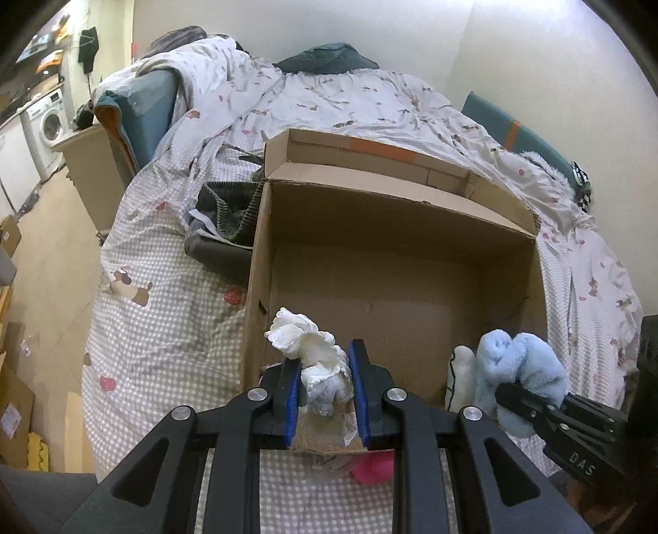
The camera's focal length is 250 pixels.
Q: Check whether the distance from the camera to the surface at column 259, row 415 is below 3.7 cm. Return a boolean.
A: false
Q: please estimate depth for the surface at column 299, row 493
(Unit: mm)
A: Looks like 161 mm.
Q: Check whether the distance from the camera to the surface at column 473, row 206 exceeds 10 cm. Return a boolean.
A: true
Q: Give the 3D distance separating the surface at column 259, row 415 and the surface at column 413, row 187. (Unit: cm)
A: About 24.8 cm apart.
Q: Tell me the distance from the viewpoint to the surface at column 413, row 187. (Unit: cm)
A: The depth is 24.3 cm.
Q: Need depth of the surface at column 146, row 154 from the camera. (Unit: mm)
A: Maybe 346 mm.
